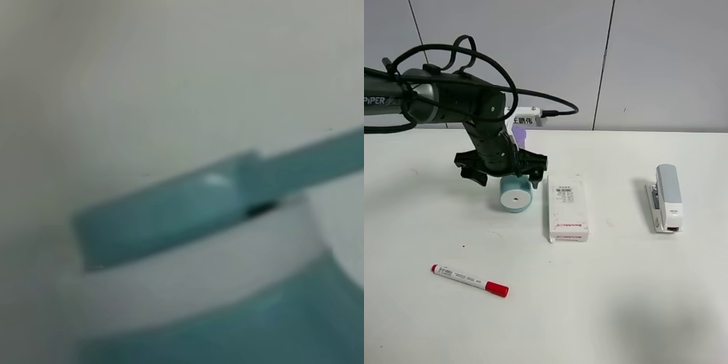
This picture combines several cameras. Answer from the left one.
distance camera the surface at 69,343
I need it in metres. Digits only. 0.150
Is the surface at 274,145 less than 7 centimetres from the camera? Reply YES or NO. NO.
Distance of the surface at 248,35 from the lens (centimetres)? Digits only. 14.5
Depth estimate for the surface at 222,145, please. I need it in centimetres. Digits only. 14.8
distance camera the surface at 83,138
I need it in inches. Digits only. 5.8
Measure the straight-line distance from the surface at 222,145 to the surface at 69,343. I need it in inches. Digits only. 2.1
